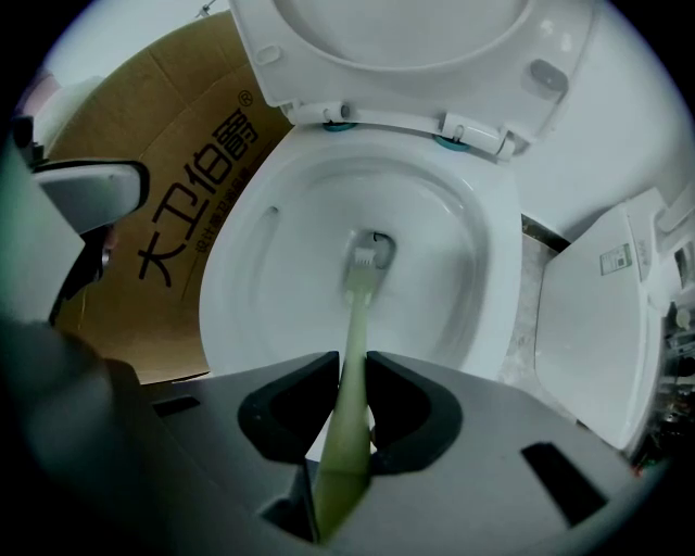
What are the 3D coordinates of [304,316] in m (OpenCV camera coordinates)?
(-0.080, 0.075, 0.276)

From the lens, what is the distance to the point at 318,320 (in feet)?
0.923

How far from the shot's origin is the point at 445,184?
0.597 ft

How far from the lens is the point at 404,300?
280 mm

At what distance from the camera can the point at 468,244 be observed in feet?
0.620

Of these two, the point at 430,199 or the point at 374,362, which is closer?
the point at 374,362

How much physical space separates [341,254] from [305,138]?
231mm

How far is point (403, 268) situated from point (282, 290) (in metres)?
0.228

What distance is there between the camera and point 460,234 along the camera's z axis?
0.668 feet

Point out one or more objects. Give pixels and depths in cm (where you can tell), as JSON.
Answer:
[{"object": "large cardboard box", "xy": [164, 218]}, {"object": "white toilet bowl", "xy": [273, 316], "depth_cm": 24.8}, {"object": "toilet brush", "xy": [353, 327]}]

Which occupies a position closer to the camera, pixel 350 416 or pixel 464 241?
pixel 350 416

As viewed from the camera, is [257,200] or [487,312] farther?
[257,200]

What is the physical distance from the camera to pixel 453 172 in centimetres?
16.3

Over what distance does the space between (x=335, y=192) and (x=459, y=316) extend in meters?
0.283

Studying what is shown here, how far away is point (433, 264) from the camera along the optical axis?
0.254 metres

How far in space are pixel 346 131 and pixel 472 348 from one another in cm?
31.3

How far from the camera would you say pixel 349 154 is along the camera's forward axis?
21.1 centimetres

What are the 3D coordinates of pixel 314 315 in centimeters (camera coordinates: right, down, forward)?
(-6.5, 7.4, 28.4)
